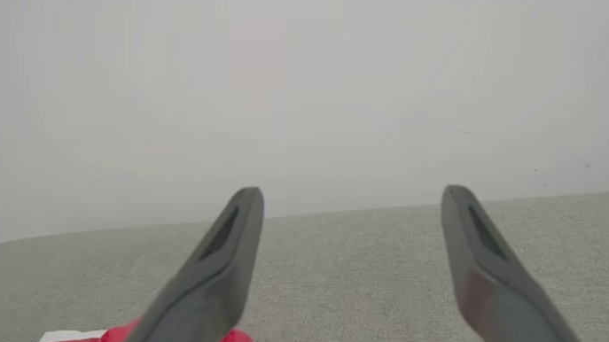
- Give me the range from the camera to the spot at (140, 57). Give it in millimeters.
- Around 610 mm.
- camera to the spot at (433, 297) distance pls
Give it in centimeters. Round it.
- Around 33 cm.
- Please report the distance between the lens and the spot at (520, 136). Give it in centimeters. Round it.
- Around 55 cm.
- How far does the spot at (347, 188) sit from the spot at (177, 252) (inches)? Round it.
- Around 10 in.
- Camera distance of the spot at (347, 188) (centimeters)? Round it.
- Around 64 cm.
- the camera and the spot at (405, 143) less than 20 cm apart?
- No.
